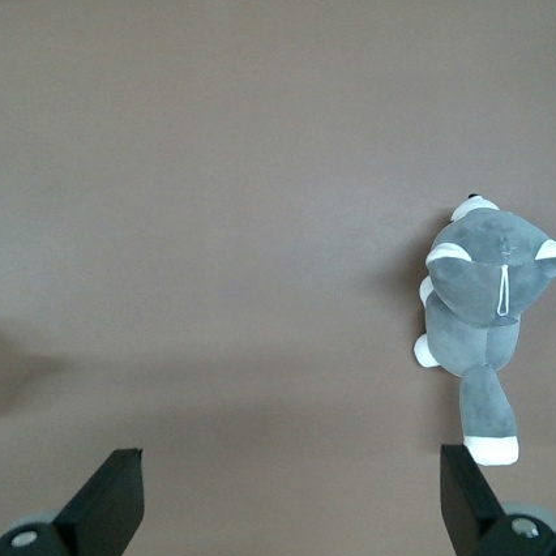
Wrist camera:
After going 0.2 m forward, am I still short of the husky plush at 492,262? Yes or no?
yes
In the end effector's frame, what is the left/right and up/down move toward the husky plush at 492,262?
right by 0.166 m and up by 0.032 m
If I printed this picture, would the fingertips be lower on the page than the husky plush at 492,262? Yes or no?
yes
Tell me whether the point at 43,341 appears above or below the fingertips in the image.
above
